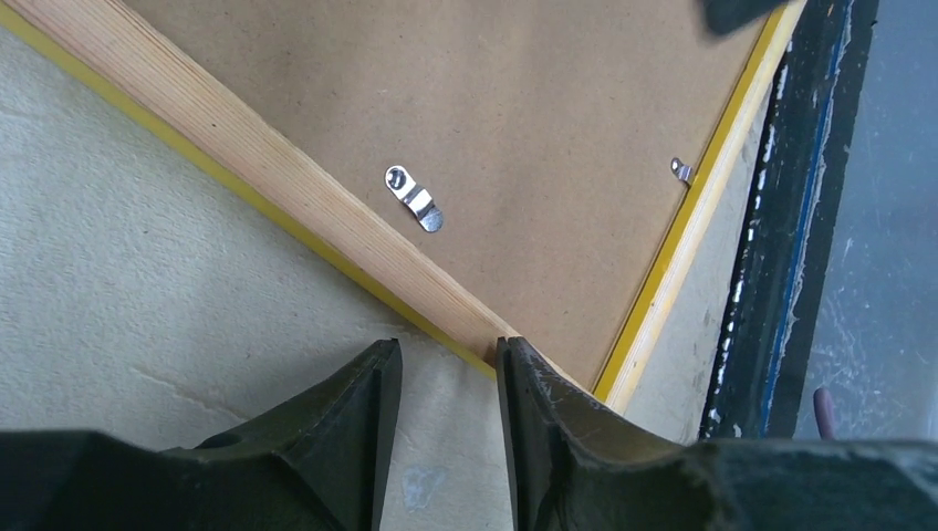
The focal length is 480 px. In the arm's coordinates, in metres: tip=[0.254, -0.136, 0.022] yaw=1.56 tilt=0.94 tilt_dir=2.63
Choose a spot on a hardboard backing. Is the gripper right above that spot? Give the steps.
Hardboard backing: at (535, 102)
Spot straight below the gripper: (451, 350)
Gap right in the picture ≈ 0.038 m
Gap up in the picture ≈ 0.084 m
Picture right, in the arm's axes = (cos(yaw), sin(yaw)) = (cos(1.56), sin(1.56)) = (0.011, 1.000)
Picture up, in the arm's axes = (-sin(yaw), cos(yaw)) = (-1.000, 0.011)
Move = gap right × picture right + gap up × picture up = 0.038 × (0.011, 1.000) + 0.084 × (-1.000, 0.011) = (-0.084, 0.039) m
New position = tip + move = (0.254, -0.136) + (-0.084, 0.039) = (0.170, -0.097) m
Length of the move = √((-0.084)² + 0.039²) = 0.093 m
Lined up (within 0.02 m)? 0.093 ≥ 0.02, so no
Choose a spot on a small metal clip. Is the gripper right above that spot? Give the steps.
Small metal clip: at (405, 188)
Spot straight below the gripper: (451, 350)
Gap right in the picture ≈ -0.014 m
Gap up in the picture ≈ 0.049 m
Picture right, in the arm's axes = (cos(yaw), sin(yaw)) = (cos(1.56), sin(1.56)) = (0.011, 1.000)
Picture up, in the arm's axes = (-sin(yaw), cos(yaw)) = (-1.000, 0.011)
Move = gap right × picture right + gap up × picture up = -0.014 × (0.011, 1.000) + 0.049 × (-1.000, 0.011) = (-0.049, -0.013) m
New position = tip + move = (0.254, -0.136) + (-0.049, -0.013) = (0.205, -0.149) m
Length of the move = √((-0.049)² + (-0.013)²) = 0.051 m
Lined up (within 0.02 m)? 0.051 ≥ 0.02, so no
